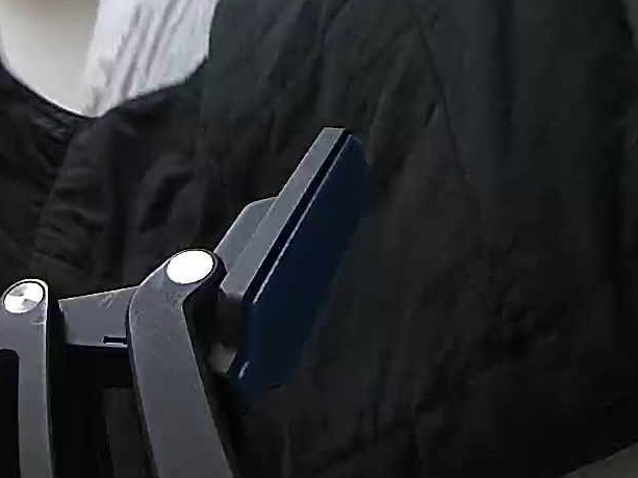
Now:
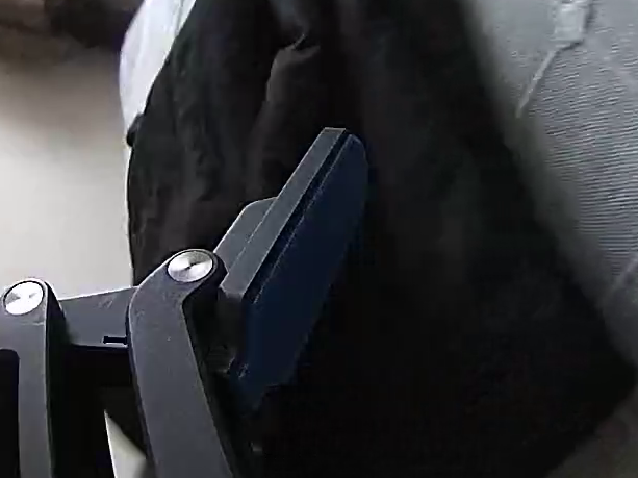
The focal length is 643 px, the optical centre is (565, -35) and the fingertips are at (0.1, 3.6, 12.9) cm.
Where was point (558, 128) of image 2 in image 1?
out of view
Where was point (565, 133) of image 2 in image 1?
out of view
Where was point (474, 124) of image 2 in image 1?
[611, 56]
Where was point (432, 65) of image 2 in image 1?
out of view
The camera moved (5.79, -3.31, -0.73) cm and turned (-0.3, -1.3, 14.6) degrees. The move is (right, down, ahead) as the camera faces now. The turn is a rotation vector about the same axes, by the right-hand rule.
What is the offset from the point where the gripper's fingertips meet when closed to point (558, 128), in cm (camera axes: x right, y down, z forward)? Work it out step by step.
Same point in image 1: out of view, so can't triangulate
Depth ≈ 18.0 cm
Right of the camera = (x - centre x) * depth / focal length = (558 - 565) * 18.0 / 643 = -0.2 cm
Down from the camera = (y - centre y) * depth / focal length = (128 - (-35)) * 18.0 / 643 = 4.6 cm
Offset = (right, down, depth) - fingertips = (-0.2, 4.6, 18.0) - (0.1, 3.6, 12.9) = (-0.3, 1.0, 5.1) cm
Would closing now pinch that exact spot? no
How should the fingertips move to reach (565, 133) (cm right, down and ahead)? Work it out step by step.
Same point in image 1: out of view, so can't triangulate
Depth ≈ 17.8 cm
Right of the camera = (x - centre x) * depth / focal length = (565 - 565) * 17.8 / 643 = 0.0 cm
Down from the camera = (y - centre y) * depth / focal length = (133 - (-35)) * 17.8 / 643 = 4.7 cm
Offset = (right, down, depth) - fingertips = (0.0, 4.7, 17.8) - (0.1, 3.6, 12.9) = (-0.1, 1.1, 4.9) cm
Would closing now pinch that exact spot? no
